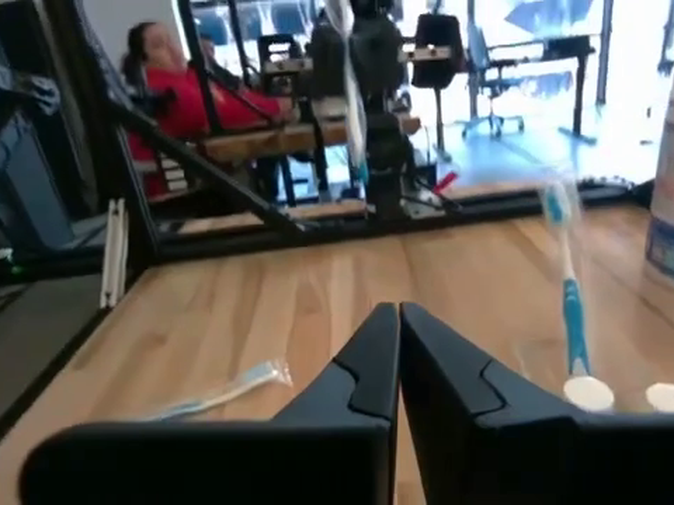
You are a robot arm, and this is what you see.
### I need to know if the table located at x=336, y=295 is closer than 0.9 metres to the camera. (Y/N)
Y

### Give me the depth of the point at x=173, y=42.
Somewhere near 1.99 metres.

